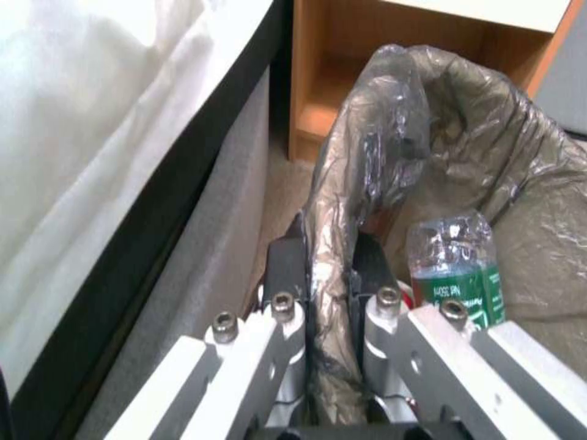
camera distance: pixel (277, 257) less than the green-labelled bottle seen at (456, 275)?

yep

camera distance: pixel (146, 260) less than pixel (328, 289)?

nope

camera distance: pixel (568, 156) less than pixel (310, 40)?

yep

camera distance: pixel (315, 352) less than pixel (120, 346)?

yep

